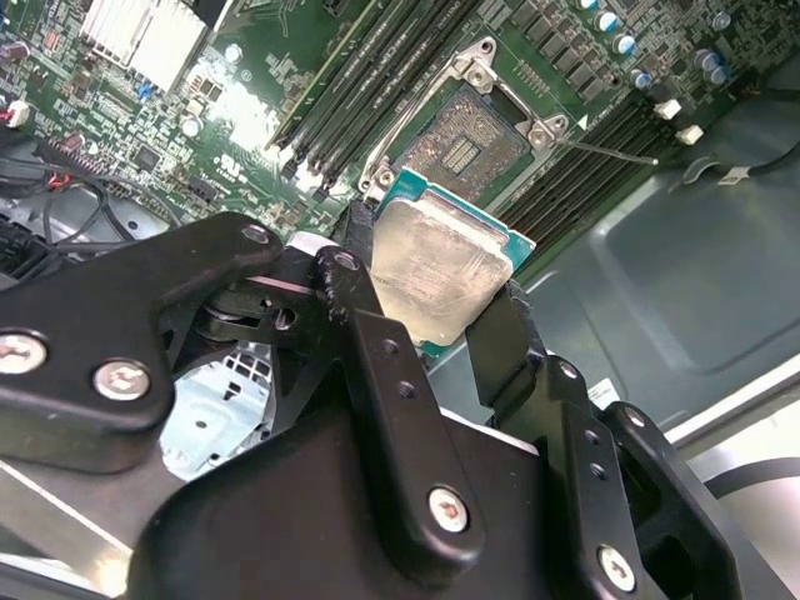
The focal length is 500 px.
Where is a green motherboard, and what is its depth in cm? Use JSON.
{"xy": [295, 105], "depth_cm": 25.4}
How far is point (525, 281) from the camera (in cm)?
31.7
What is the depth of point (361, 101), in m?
0.253
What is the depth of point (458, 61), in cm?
24.3
